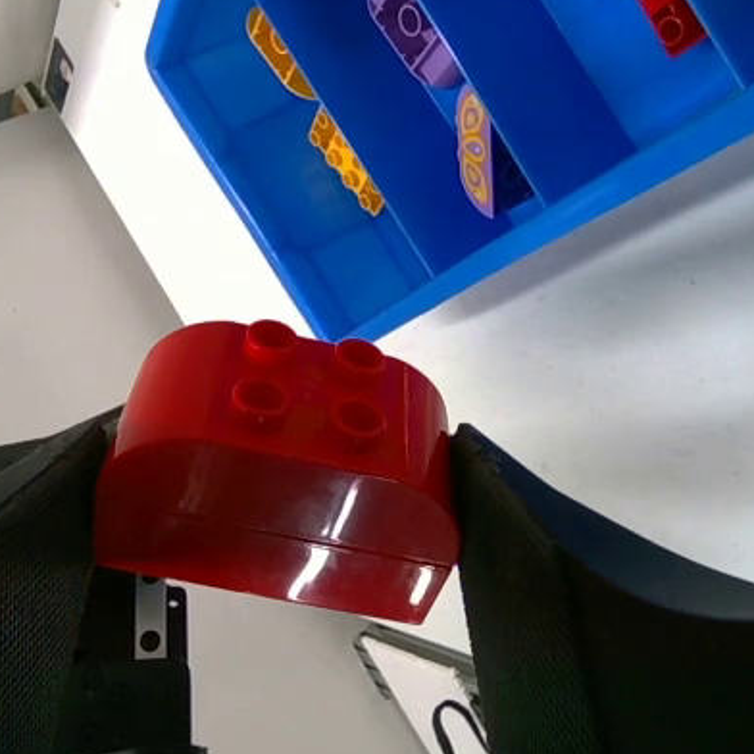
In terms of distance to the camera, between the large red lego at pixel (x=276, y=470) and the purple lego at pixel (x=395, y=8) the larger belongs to the purple lego.
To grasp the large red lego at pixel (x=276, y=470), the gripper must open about 5.7 centimetres.
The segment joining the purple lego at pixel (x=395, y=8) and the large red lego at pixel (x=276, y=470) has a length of 28.0 centimetres.
